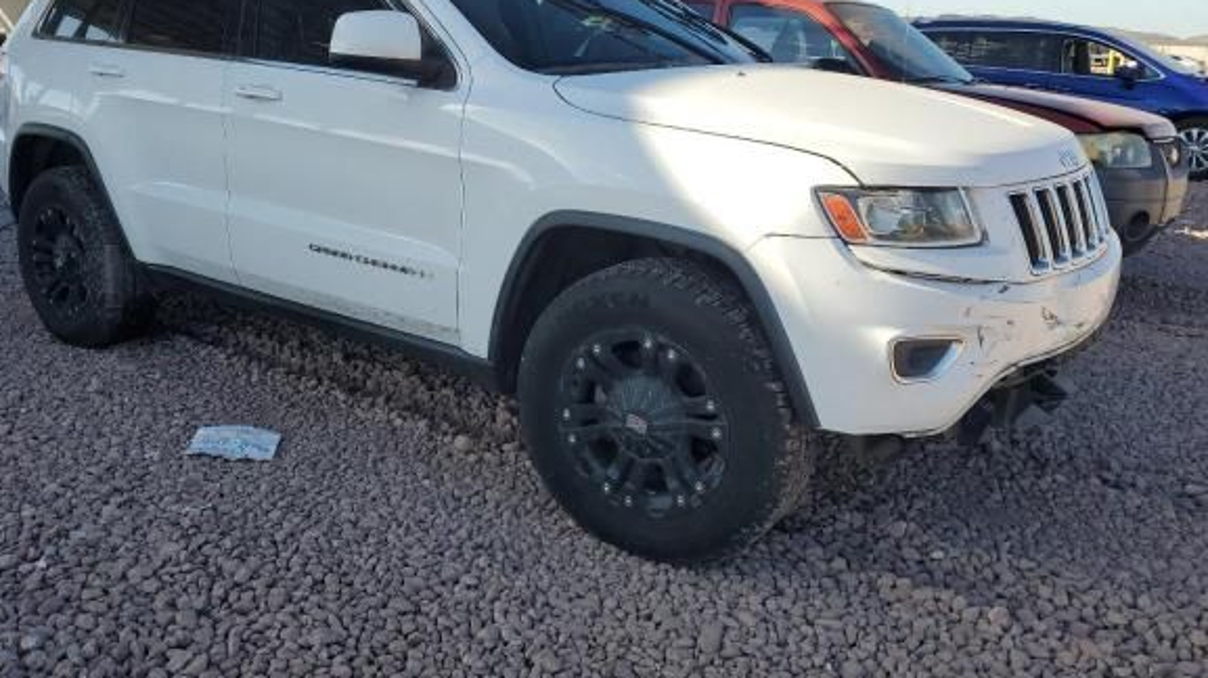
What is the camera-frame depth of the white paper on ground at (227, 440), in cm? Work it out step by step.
Edge pixels: (188, 442), (280, 442)
Physical size across the view ≈ 32.3 cm
Apparent size = 280 − 188 = 92 px
Focal length ≈ 1100 px
Depth = focal length × physical size ÷ apparent size = 1100 × 32.3 ÷ 92 = 386.2 cm
